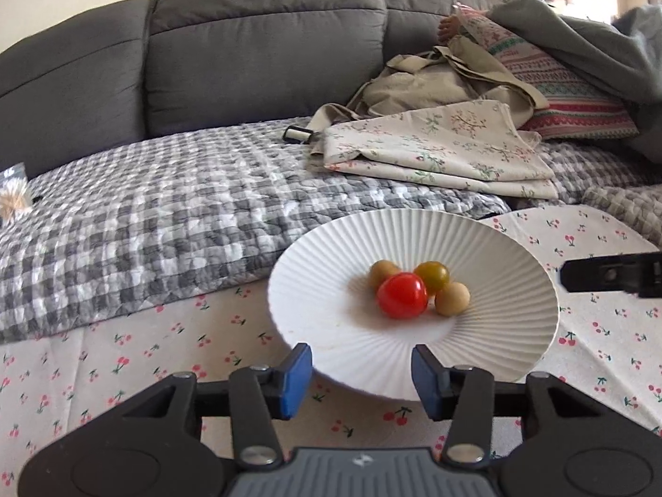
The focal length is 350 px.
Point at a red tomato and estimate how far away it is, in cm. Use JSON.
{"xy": [401, 295], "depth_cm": 25.5}
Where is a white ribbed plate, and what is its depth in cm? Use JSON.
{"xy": [322, 304], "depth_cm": 26.3}
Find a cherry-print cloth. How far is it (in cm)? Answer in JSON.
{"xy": [645, 365], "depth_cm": 21.4}
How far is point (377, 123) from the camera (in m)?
0.530
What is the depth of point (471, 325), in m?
0.257
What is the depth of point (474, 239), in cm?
31.3
